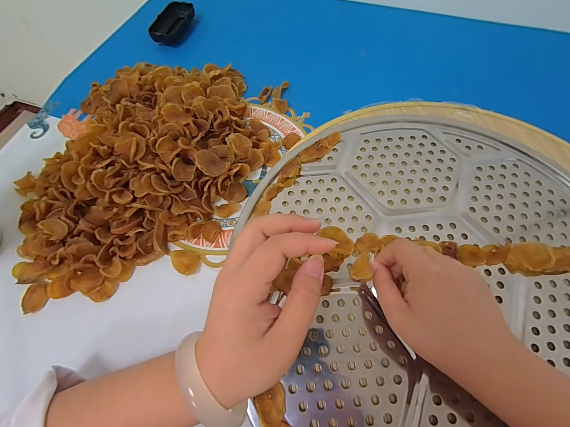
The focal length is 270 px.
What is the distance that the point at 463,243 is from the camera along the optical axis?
0.993ft

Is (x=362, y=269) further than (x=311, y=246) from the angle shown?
Yes

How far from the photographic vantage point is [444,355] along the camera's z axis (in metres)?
0.198

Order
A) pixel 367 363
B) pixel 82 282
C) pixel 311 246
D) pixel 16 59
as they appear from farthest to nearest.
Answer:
1. pixel 16 59
2. pixel 82 282
3. pixel 367 363
4. pixel 311 246

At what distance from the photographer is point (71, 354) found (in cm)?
27.5

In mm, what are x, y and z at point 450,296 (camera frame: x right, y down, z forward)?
(123, 62, 200)

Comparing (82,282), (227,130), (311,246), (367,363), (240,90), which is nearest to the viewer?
(311,246)

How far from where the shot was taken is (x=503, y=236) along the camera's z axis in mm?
307

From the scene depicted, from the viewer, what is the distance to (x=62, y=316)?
28.9cm

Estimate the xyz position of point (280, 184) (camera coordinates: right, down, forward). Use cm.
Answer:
(-0.6, -3.6, 33.6)

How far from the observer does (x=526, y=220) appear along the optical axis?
1.037 ft

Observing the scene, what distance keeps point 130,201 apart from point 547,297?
0.469 m

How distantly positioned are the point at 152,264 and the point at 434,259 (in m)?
0.295

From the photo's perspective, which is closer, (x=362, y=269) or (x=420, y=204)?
(x=362, y=269)

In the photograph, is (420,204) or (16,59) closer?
(420,204)

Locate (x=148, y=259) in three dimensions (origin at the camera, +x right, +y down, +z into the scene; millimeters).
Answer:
(-161, 54, 316)

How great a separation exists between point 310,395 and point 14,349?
1.002 feet

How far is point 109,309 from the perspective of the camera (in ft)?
0.970

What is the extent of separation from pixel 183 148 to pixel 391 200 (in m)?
0.268

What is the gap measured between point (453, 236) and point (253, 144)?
0.900ft

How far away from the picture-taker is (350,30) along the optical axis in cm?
58.8

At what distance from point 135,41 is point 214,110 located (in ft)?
0.847

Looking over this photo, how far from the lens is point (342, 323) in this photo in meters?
0.274
